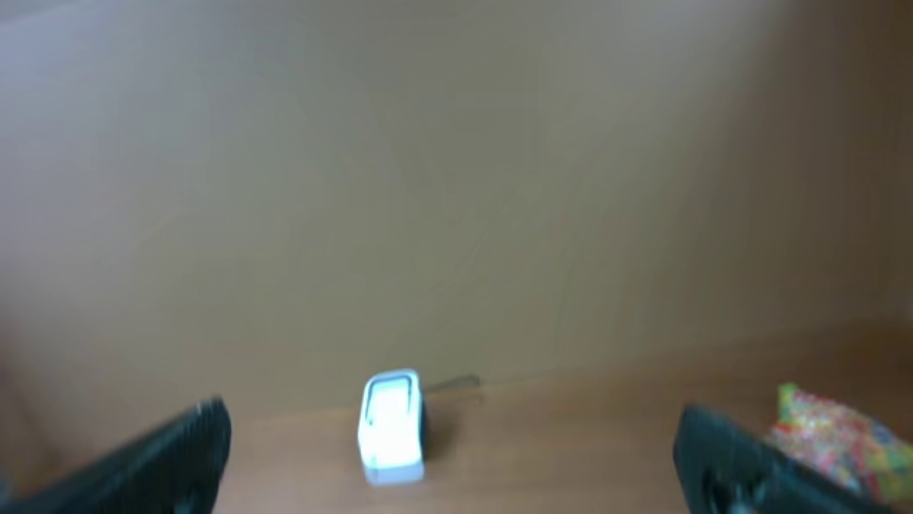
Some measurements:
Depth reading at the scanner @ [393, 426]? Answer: About 673 mm.
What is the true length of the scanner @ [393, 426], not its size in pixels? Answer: About 169 mm.
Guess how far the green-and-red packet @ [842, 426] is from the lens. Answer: About 515 mm.
